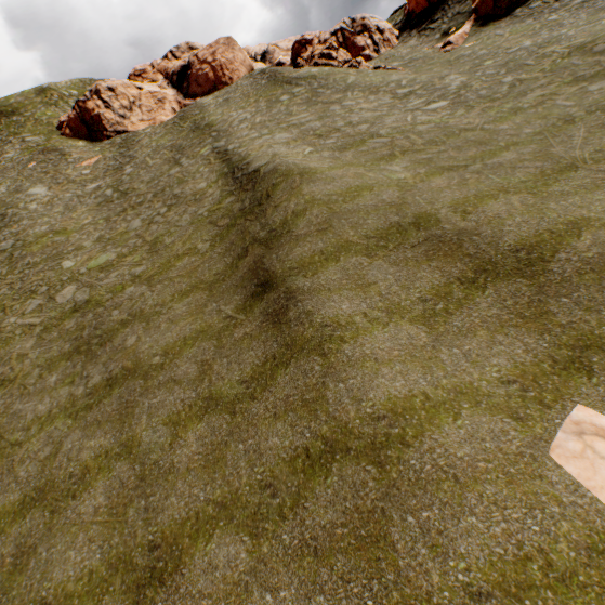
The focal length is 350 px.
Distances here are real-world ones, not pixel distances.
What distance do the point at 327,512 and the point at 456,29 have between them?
43562mm

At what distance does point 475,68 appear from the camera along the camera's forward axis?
25253 millimetres

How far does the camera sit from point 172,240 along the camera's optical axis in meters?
19.0

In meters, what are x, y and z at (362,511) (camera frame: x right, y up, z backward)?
(1.13, -4.04, -6.68)

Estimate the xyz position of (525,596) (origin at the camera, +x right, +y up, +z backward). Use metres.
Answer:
(3.32, -4.40, -5.25)

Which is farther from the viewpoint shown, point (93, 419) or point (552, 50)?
point (552, 50)

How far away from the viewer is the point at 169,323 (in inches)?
547

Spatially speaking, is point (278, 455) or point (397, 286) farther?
point (397, 286)

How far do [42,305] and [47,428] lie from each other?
906cm

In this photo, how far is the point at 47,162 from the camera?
3509 cm

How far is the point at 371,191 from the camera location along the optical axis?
1478 cm

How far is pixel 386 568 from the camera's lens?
596 centimetres

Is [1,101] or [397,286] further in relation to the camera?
[1,101]

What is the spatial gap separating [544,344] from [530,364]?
2.24 feet

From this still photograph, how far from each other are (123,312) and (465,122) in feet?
65.6

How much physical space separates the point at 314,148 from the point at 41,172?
29504 mm

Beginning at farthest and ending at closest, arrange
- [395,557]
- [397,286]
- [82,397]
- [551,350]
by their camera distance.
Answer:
[82,397], [397,286], [551,350], [395,557]

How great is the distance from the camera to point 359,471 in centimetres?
717

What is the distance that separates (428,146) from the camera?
17.7 m

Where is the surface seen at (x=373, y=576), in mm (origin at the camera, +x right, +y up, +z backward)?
(1219, -4729, -5953)

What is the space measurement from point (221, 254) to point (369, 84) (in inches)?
859

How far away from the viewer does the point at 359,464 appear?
7258 millimetres

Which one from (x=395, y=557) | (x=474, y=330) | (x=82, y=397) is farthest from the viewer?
(x=82, y=397)
